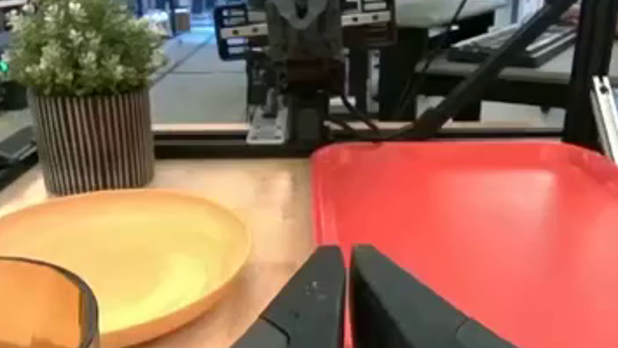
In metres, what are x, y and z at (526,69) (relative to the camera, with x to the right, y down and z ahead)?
(0.355, -0.172, 0.937)

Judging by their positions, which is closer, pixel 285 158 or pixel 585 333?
pixel 585 333

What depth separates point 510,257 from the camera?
48.7 centimetres

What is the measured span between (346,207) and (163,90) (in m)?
3.906

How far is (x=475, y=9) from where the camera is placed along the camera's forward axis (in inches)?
47.10

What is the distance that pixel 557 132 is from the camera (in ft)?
2.649

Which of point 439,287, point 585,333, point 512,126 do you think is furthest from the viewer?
point 512,126

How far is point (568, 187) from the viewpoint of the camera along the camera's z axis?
0.633 m

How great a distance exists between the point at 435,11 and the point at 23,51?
2.677 ft

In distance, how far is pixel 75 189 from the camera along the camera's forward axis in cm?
61.6

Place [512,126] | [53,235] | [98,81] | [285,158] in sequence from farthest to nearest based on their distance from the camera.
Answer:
[512,126]
[285,158]
[98,81]
[53,235]

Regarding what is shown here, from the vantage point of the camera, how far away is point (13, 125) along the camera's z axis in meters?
3.709

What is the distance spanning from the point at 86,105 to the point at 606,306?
50.8 cm

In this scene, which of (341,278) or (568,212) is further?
(568,212)

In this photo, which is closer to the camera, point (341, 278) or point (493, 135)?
point (341, 278)

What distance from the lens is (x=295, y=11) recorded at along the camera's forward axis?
541 mm

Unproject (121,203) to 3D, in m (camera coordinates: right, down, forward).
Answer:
(-0.188, 0.030, 0.560)

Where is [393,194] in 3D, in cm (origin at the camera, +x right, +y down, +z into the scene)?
(9.1, 2.3, 62.0)

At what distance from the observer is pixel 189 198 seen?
21.70 inches

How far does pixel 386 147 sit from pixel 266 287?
33.6cm

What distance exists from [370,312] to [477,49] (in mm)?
983

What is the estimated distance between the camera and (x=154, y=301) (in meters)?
0.428

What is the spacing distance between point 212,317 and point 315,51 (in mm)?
269
